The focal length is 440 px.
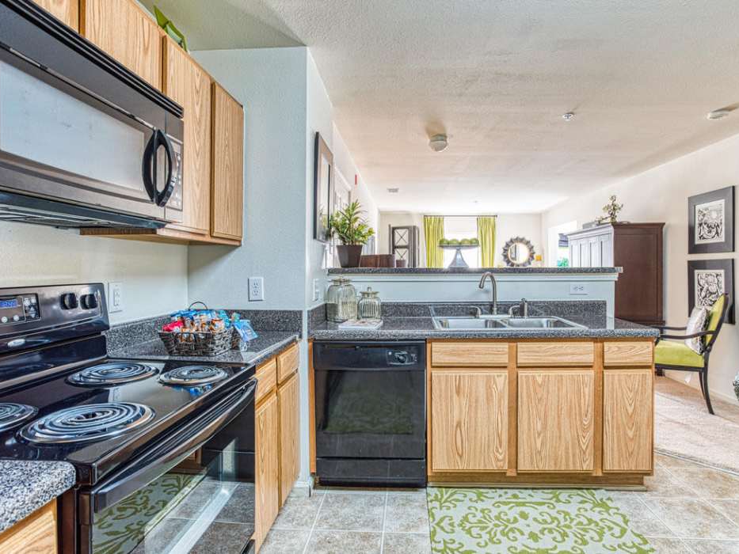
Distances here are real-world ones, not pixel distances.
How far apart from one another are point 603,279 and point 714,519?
4.53 ft

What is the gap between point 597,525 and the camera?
78.4 inches

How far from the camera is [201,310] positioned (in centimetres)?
189

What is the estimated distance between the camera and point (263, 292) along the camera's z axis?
230 centimetres

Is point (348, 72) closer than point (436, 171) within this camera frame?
Yes

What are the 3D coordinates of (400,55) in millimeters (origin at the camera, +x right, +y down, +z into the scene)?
(169, -1206, 2408)

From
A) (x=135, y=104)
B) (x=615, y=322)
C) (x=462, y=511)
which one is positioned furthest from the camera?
(x=615, y=322)

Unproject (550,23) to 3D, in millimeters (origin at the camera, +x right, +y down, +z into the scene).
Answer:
(853, -1193, 2076)

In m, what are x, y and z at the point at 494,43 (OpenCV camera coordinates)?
(0.64, -1.20, 2.27)

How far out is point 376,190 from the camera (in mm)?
6562

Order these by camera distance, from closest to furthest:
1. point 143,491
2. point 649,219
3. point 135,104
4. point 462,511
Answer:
1. point 143,491
2. point 135,104
3. point 462,511
4. point 649,219

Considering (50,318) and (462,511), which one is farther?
(462,511)

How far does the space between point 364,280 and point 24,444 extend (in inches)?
86.2

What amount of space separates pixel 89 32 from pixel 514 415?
2.31 m

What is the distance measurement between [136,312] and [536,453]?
204 cm

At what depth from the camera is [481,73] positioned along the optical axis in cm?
263

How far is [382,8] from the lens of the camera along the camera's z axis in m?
1.97

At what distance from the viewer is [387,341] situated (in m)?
2.25

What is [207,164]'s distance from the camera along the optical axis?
1894 millimetres

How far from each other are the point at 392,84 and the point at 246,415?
2169mm

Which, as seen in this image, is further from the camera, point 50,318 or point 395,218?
point 395,218

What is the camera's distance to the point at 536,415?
2.27 meters

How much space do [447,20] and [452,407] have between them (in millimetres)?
1884
